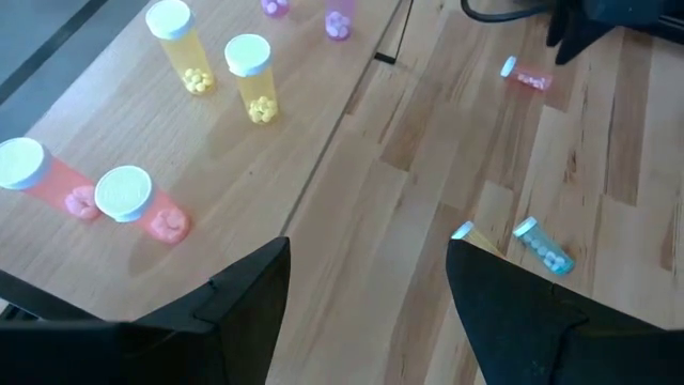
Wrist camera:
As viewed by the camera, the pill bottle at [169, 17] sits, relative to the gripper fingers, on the left.
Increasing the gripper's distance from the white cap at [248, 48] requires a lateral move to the right.
